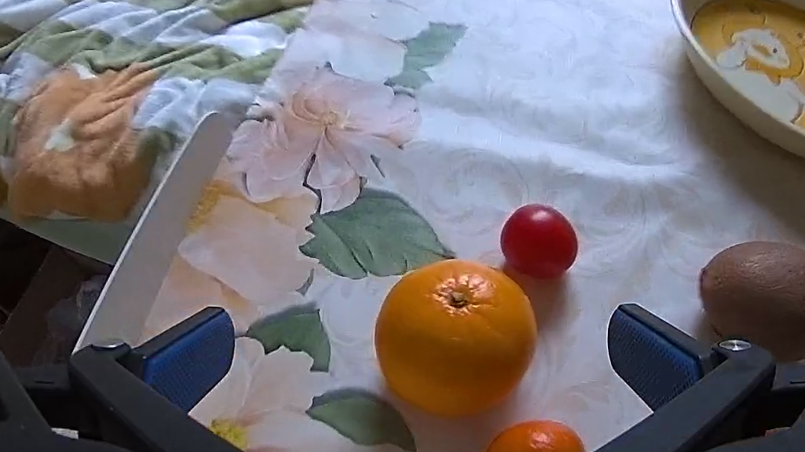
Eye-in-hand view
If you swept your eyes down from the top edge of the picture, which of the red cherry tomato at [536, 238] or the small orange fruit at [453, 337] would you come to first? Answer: the red cherry tomato
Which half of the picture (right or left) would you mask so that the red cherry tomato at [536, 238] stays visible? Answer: left
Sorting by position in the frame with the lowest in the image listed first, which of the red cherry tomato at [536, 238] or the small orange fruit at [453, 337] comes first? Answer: the small orange fruit
